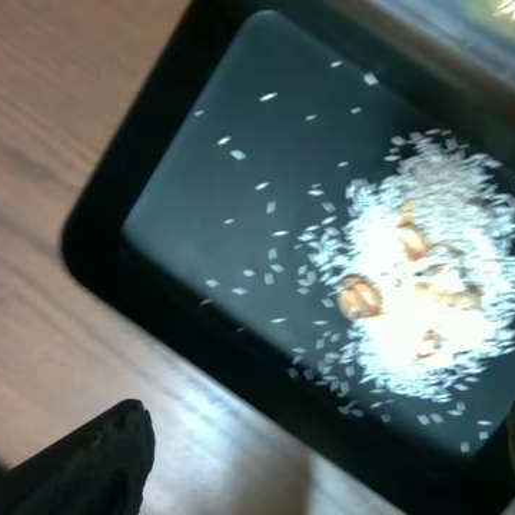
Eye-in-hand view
Tell the distance of the fingers tips to the black tray at [146, 262]. Give it in metres. Roughly is fine. Format: JSON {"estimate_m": 0.22}
